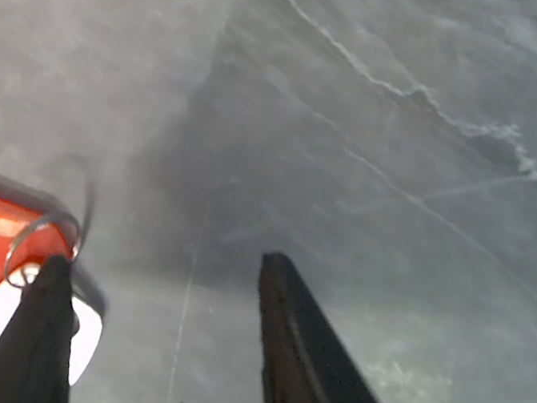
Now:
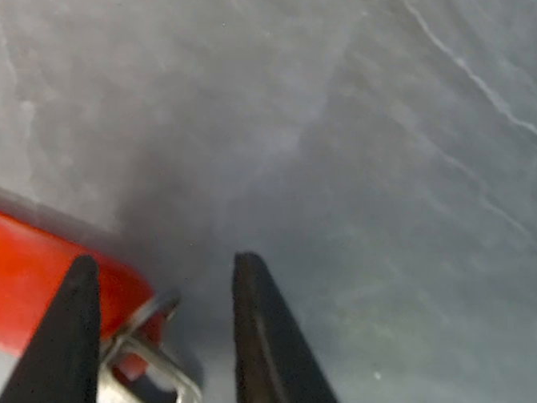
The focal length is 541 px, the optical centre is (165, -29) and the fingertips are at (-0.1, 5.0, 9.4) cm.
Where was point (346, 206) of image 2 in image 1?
[228, 158]
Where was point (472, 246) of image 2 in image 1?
[339, 190]
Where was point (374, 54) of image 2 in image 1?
[250, 26]
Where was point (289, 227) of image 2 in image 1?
[180, 177]
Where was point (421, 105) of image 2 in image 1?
[291, 69]
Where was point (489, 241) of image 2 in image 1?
[353, 185]
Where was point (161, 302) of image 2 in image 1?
[70, 246]
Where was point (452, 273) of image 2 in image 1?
[322, 215]
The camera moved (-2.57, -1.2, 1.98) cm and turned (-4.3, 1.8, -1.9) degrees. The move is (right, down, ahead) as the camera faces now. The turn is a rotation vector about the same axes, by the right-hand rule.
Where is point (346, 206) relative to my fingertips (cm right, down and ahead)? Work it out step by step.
In image 1: (228, 158)
Lens distortion: small
Corrected for the turn = (228, 158) rotated by (4.3, -1.8, 1.9) degrees = (204, 115)
Disparity in x = 204 - 346 = -142 px
Pixels from centre = 204 - 165 = 39 px
Depth = (focal length · move right - pixels from centre · move ahead) / disparity = (541 · (-2.57) - 39 · 1.98) / (-142) = (-1390.37 - 77.22) / (-142) = -1467.59 / (-142) = 10.3 cm
Right of the camera ≈ 3.5 cm
Down from the camera ≈ 4.2 cm
From the fingertips = (right, down, depth) - fingertips = (3.5, 4.2, 10.3) - (-0.1, 5.0, 9.4) = (3.6, -0.8, 0.9) cm
Is that point where the fingertips would close? maybe
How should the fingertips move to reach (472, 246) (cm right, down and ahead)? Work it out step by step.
In image 1: (339, 190)
Lens distortion: small
Corrected for the turn = (339, 190) rotated by (4.3, -1.8, 1.9) degrees = (310, 147)
Disparity in x = 310 - 472 = -162 px
Pixels from centre = 310 - 165 = 145 px
Depth = (focal length · move right - pixels from centre · move ahead) / disparity = (541 · (-2.57) - 145 · 1.98) / (-162) = (-1390.37 - 287.1) / (-162) = -1677.47 / (-162) = 10.4 cm
Right of the camera ≈ 5.9 cm
Down from the camera ≈ 5.0 cm
From the fingertips = (right, down, depth) - fingertips = (5.9, 5.0, 10.4) - (-0.1, 5.0, 9.4) = (6.0, 0.0, 1.0) cm
Is that point where the fingertips would close? no
